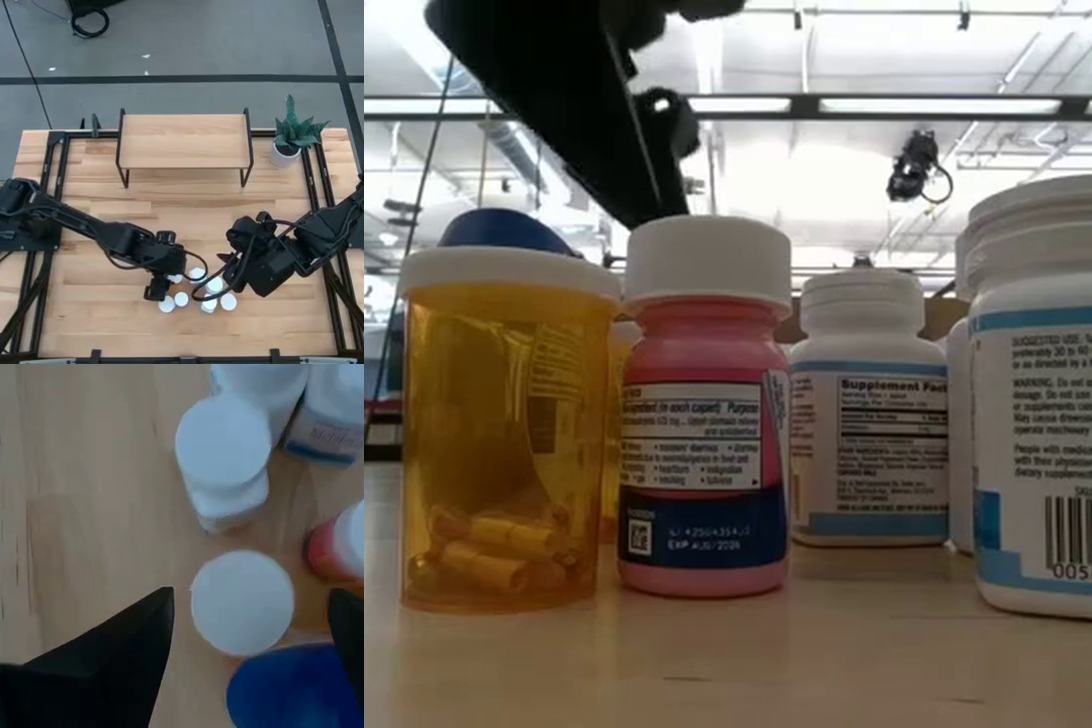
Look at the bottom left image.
1. What's the 3D distance the white-capped bottle at 243,604 to the blue-capped bottle at 296,686? I need it in cm. Leave out the unit.
3.9
2. what is distance of the spot at 9,606 to the camera
I need it in cm. Leave out the unit.
21.7
3. what is distance between the printed label at 335,438 and the spot at 173,696
I need it in cm. Leave out the unit.
17.7
4. what is distance of the white-capped bottle at 243,604 to the camera
I need it in cm. Leave out the unit.
13.8
5. Could you estimate how far the spot at 312,630 is from the camera? I need it in cm. Leave out the unit.
19.7
6. please estimate depth for the printed label at 335,438
I need it in cm. Leave out the unit.
17.0
7. i need the depth for the white bottle at 224,457
I need it in cm. Leave out the unit.
13.0
8. i need the depth for the blue-capped bottle at 296,686
I need it in cm. Leave out the unit.
11.7
